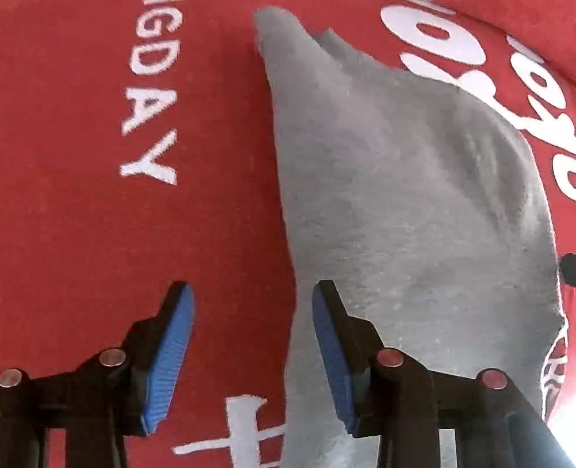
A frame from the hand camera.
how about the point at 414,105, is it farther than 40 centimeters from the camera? no
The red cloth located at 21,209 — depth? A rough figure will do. 17 centimeters
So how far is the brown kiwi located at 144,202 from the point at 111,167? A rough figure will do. not in the image
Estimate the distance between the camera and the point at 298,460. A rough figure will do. 15 centimeters
